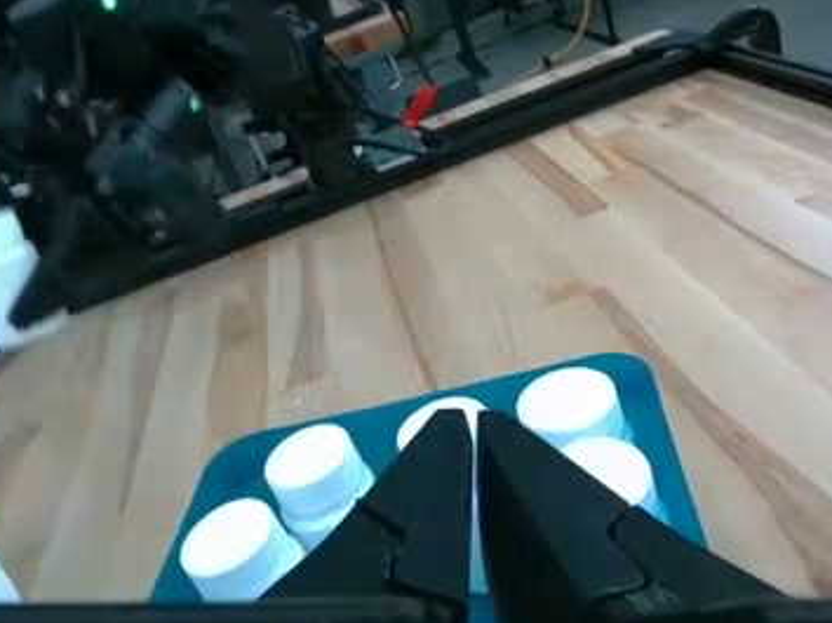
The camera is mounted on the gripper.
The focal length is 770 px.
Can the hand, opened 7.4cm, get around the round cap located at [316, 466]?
yes
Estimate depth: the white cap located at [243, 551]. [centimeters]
roughly 26.1cm
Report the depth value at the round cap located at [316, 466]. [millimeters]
roughly 286mm
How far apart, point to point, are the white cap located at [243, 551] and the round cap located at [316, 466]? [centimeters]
roughly 4.1cm
